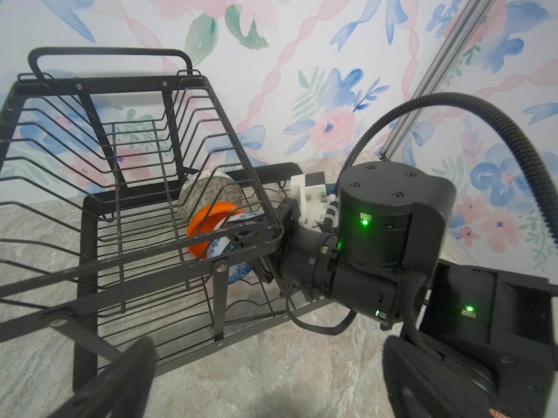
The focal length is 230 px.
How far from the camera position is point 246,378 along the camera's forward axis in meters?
0.33

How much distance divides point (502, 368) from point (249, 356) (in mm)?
297

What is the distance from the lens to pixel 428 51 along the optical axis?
1.915 ft

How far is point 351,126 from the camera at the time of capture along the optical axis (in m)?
0.66

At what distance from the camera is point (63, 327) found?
0.13 metres

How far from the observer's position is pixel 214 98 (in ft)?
0.95

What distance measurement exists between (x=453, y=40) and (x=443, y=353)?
26.82 inches

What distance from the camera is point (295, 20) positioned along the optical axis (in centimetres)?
42.3

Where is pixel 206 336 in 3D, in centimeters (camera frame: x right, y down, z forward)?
(-11.0, 18.1, 34.5)

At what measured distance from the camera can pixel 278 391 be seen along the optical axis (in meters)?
0.33

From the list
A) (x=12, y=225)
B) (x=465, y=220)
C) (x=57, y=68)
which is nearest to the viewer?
(x=57, y=68)

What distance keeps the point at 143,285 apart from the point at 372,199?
0.495ft

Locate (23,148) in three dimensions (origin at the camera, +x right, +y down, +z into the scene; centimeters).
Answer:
(-43.3, -9.5, 37.9)

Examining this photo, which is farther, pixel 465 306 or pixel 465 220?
pixel 465 220

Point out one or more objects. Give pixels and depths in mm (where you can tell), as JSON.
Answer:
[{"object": "pale green bowl", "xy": [211, 195], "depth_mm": 392}, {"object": "orange bowl", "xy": [209, 224]}]

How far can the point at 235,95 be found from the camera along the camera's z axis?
0.47 metres

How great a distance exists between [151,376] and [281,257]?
0.526ft

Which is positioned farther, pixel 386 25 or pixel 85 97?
pixel 386 25
